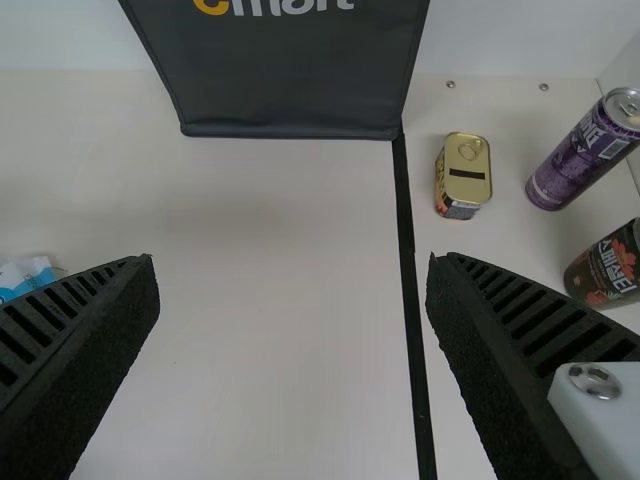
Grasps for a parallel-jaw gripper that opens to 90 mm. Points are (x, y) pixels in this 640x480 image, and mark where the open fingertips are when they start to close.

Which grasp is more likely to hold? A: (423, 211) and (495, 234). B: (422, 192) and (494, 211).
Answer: B

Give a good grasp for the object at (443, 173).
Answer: [[423, 177], [494, 190]]

